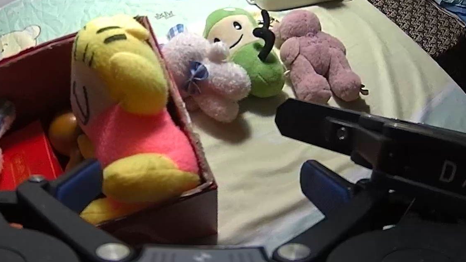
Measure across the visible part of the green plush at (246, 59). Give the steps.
Physical size ≈ 11.8 cm
Opposite edges: (230, 7), (257, 96)
Size in the image = √((257 - 230)² + (96 - 7)²) = 93 px
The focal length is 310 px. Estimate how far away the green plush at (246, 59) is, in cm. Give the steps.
Distance = focal length × physical size / size in the image = 310 × 11.8 / 93 = 39.3 cm
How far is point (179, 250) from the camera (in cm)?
6.1
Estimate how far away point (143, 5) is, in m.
0.530
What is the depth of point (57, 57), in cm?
28.6
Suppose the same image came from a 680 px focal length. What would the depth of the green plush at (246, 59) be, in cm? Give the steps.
Distance = focal length × physical size / size in the image = 680 × 11.8 / 93 = 86.3 cm
